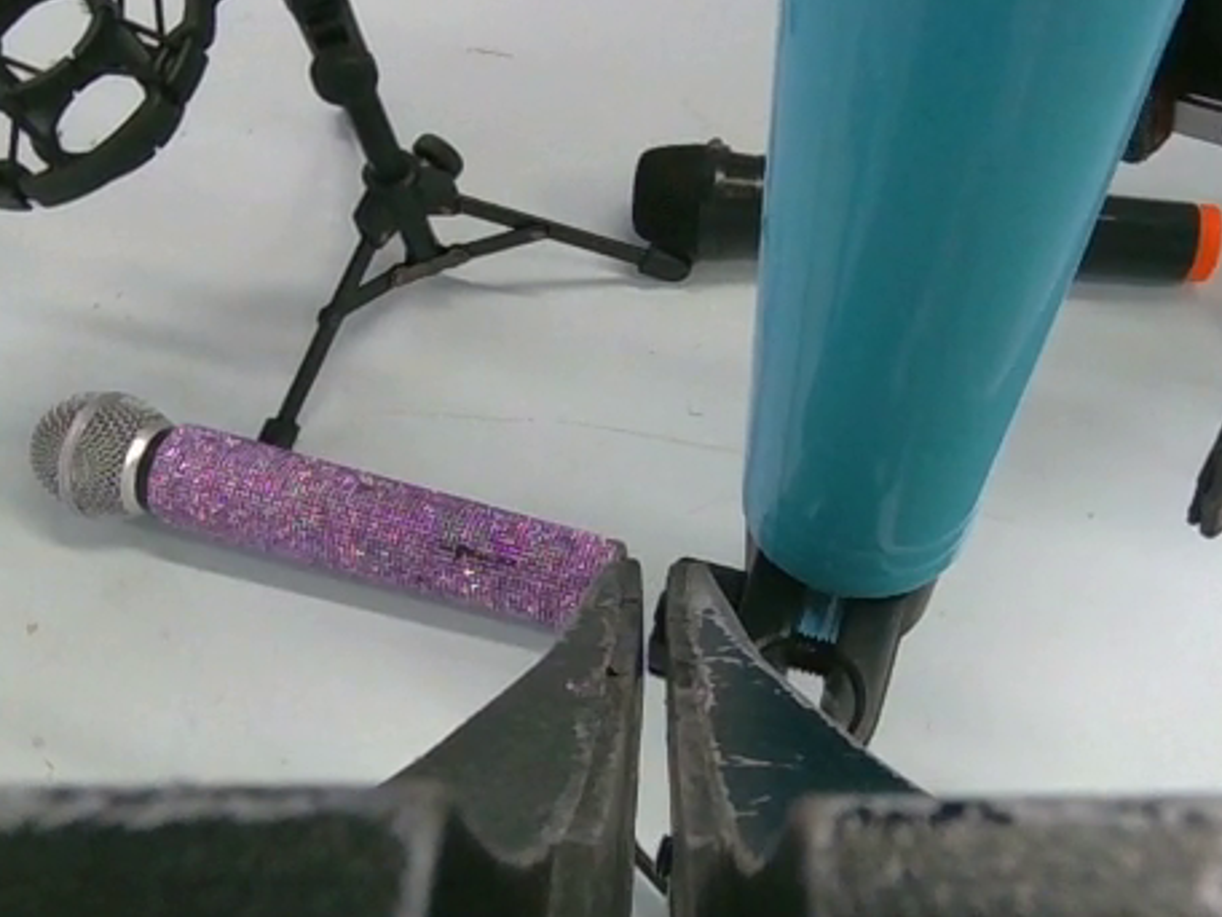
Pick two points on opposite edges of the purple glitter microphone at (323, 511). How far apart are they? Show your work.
Physical size ≈ 3.8 cm
Edge pixels: (310, 563), (335, 465)
Size in pixels = √((335 − 310)² + (563 − 465)²) = 101 px
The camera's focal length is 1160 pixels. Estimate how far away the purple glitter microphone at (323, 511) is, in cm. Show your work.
Depth = focal length × physical size / size in pixels = 1160 × 3.8 / 101 = 43.6 cm
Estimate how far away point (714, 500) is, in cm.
46.0
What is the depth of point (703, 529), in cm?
45.5
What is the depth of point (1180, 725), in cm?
40.7
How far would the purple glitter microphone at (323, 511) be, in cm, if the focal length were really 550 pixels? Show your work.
Depth = focal length × physical size / size in pixels = 550 × 3.8 / 101 = 20.7 cm
